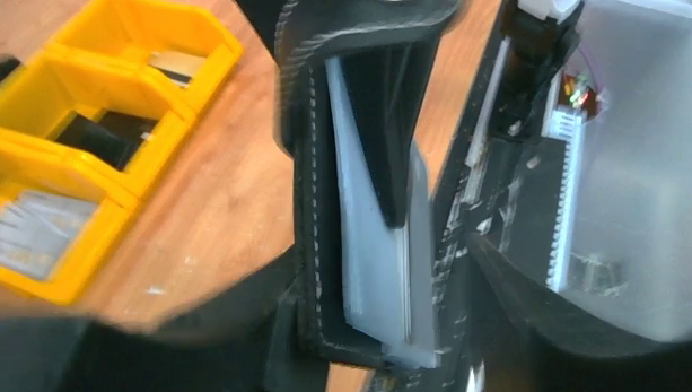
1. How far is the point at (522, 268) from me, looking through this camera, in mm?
495 mm
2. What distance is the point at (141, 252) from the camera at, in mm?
529 mm
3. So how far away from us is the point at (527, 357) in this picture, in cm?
7.7 cm
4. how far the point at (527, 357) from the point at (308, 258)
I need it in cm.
4.5 cm
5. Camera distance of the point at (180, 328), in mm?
78 mm
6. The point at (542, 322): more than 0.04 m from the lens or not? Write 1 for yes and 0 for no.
1
